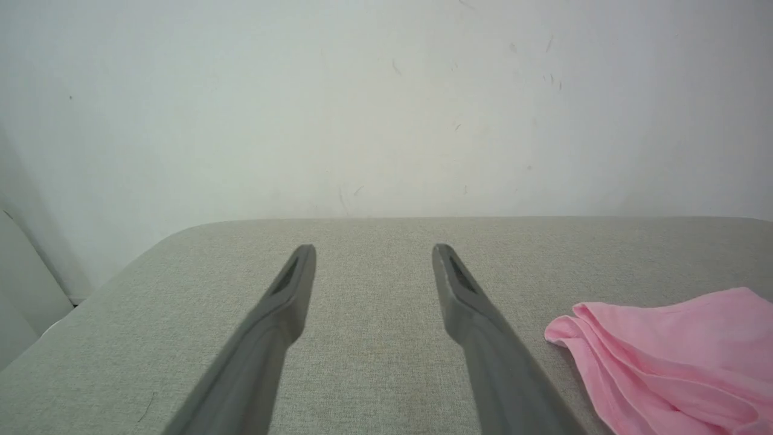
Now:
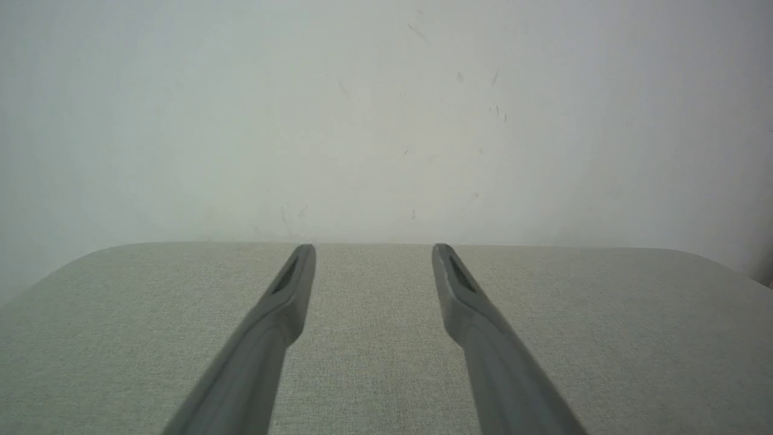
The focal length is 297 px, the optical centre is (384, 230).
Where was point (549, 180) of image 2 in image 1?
[607, 149]
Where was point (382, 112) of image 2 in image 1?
[434, 87]
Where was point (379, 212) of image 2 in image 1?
[431, 188]
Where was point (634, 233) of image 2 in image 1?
[701, 203]
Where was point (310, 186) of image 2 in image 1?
[365, 164]
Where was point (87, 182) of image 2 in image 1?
[169, 169]
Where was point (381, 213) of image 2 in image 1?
[433, 188]
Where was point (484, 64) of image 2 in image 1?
[537, 32]
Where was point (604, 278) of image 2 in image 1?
[670, 241]
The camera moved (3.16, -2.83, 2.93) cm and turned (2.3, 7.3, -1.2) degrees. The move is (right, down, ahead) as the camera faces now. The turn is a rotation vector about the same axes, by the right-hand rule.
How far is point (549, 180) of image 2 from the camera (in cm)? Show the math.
Match in image 1: (607, 149)
Lens distortion: small
Without the rotation = (607, 149) rotated by (-2.3, -7.3, 1.2) degrees = (552, 171)
Disparity in y = 171 - 180 = -9 px, too small to triangulate
Depth ≈ 63.6 cm
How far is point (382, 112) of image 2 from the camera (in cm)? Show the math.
Match in image 1: (434, 87)
Lens distortion: small
Without the rotation = (434, 87) rotated by (-2.3, -7.3, 1.2) degrees = (398, 104)
Disparity in x = 398 - 382 = 16 px
Pixels from centre = 398 - 384 = 14 px
Depth = (focal length × move right - pixels from centre × move ahead) / disparity = (297 × 3.16 - 14 × 2.93) / 16 = (938.52 - 41.02) / 16 = 897.5 / 16 = 56.1 cm
